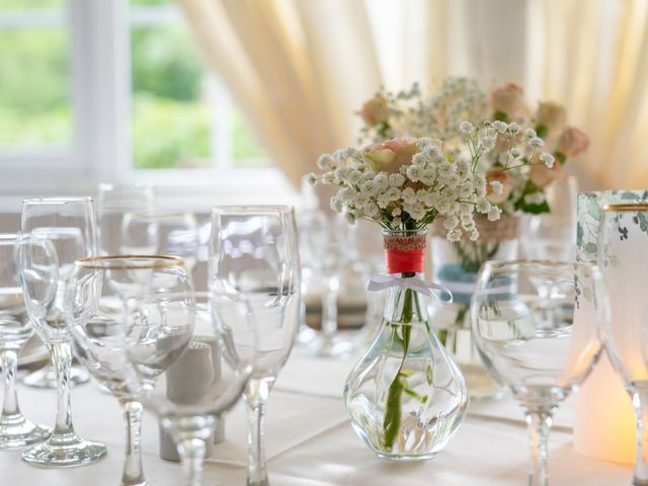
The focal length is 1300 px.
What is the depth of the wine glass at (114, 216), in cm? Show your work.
Opposite edges: (118, 184), (118, 254)
Actual size ≈ 8.4 cm
Size in the image = 254 − 184 = 70 px
Distance from the camera = focal length × actual size ÷ size in the image = 1300 × 8.4 ÷ 70 = 156.0 cm
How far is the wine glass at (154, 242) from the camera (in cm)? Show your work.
Opposite edges: (120, 244), (199, 243)
Actual size ≈ 9.2 cm
Size in the image = √((199 − 120)² + (244 − 243)²) = 79 px
Distance from the camera = focal length × actual size ÷ size in the image = 1300 × 9.2 ÷ 79 = 151.4 cm
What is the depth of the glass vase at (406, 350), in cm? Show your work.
Opposite edges: (384, 230), (422, 459)
Actual size ≈ 17.5 cm
Size in the image = √((422 − 384)² + (459 − 230)²) = 232 px
Distance from the camera = focal length × actual size ÷ size in the image = 1300 × 17.5 ÷ 232 = 98.1 cm
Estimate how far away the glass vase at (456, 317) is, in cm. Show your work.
Opposite edges: (477, 216), (472, 398)
Actual size ≈ 16.9 cm
Size in the image = √((477 − 472)² + (398 − 216)²) = 182 px
Distance from the camera = focal length × actual size ÷ size in the image = 1300 × 16.9 ÷ 182 = 120.7 cm
